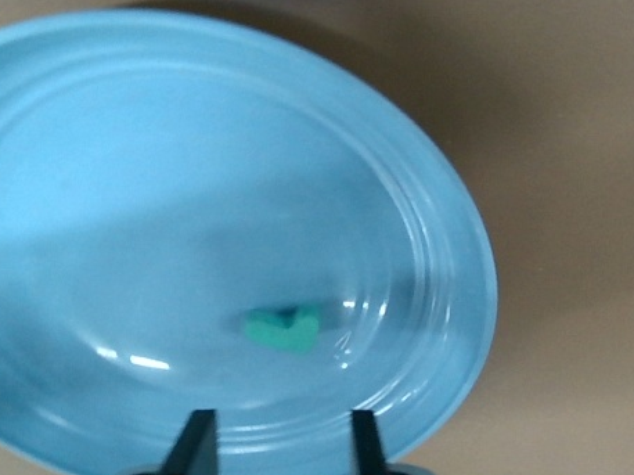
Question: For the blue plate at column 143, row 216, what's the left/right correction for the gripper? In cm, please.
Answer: Left by 4.3 cm

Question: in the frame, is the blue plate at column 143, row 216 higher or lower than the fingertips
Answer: Higher

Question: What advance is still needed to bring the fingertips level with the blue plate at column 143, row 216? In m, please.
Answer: 0.009 m

